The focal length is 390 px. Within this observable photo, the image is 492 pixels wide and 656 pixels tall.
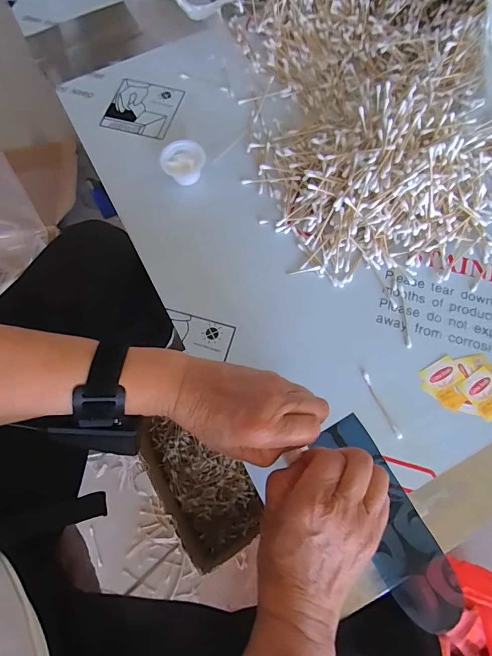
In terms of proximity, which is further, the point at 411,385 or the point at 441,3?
the point at 441,3

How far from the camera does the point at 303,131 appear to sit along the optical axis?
506 millimetres

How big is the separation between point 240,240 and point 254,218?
34mm

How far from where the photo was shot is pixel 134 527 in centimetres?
77.3

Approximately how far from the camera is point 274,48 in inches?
21.45

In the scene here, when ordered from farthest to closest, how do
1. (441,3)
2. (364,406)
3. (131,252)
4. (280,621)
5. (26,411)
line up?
1. (441,3)
2. (131,252)
3. (364,406)
4. (26,411)
5. (280,621)

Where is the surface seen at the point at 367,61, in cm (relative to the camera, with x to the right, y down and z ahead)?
(16.7, -36.6, 53.7)

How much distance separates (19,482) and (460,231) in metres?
0.533

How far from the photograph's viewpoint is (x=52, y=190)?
103.1 centimetres

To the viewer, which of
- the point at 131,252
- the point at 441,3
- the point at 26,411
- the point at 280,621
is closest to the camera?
the point at 280,621

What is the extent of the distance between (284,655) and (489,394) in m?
0.314

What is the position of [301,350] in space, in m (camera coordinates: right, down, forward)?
(0.061, 0.024, 0.425)

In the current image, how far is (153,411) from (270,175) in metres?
0.332

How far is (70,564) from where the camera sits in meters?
0.377

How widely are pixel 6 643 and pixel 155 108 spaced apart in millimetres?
576

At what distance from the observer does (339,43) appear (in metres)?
0.545

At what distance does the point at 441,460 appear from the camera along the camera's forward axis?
1.275 ft

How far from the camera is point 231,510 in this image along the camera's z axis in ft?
2.449

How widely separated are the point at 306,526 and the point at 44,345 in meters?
0.216

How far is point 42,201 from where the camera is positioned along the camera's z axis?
1036 millimetres

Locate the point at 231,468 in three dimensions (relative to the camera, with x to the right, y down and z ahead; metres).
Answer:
(-0.028, 0.269, 0.747)

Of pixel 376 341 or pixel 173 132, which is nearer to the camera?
pixel 376 341

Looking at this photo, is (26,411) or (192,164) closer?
(26,411)
